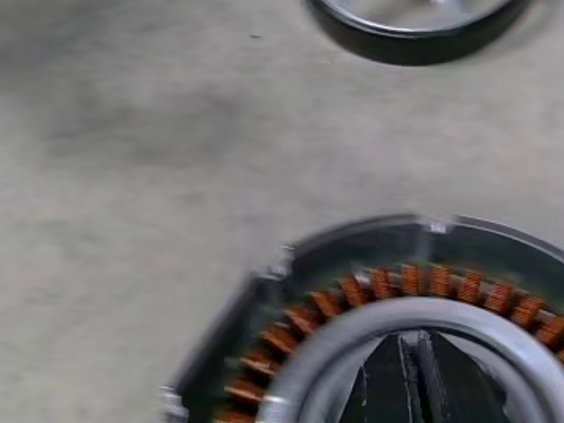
**Question:** What's the camera's distance to the spot at pixel (169, 41)? Use cm. Digits only.
**Answer:** 22.0

**Question:** Is it the spot at pixel (280, 258) or the spot at pixel (348, 343) that's closer to the camera?
**Answer:** spot at pixel (348, 343)

**Question:** Is the spot at pixel (387, 182) in front of the spot at pixel (460, 221), as seen from the camera? Write 1 for yes and 0 for no.
**Answer:** 0

**Question:** depth of the spot at pixel (346, 89)
Use cm. Digits only.
**Answer:** 19.4

